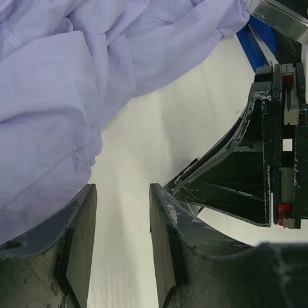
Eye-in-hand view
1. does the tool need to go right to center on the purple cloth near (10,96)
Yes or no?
no
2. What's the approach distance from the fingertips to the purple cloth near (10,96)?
~49 millimeters
